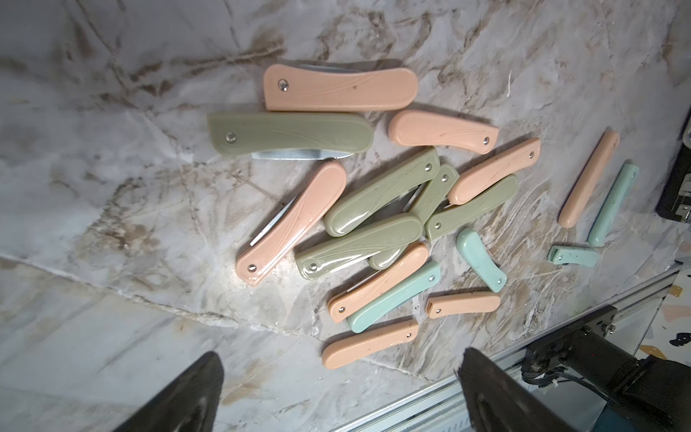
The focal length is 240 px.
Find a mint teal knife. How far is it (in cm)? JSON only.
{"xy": [423, 279], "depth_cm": 22.0}
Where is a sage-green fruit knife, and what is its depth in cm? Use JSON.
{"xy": [274, 135], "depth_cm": 13.9}
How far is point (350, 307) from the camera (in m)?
0.20
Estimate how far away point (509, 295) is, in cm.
29.5
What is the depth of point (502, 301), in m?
0.29
